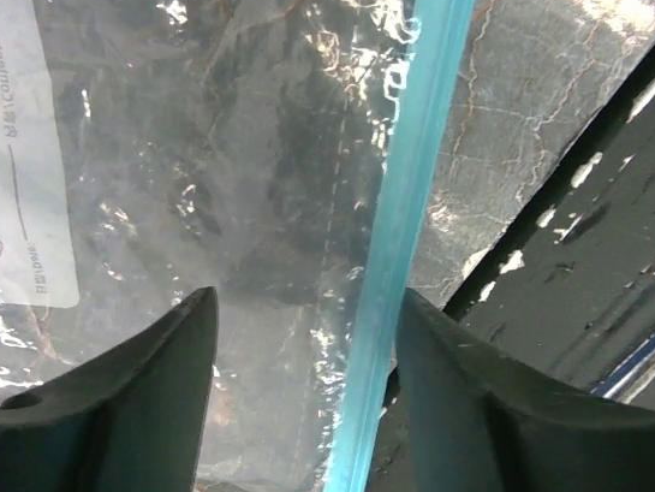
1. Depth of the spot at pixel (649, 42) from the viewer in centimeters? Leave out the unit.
12.9
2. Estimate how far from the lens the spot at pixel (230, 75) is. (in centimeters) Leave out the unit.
13.3
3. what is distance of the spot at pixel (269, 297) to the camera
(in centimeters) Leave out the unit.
16.7
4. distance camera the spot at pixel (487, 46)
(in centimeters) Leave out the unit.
13.0
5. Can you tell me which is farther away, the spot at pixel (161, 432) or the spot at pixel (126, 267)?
spot at pixel (126, 267)
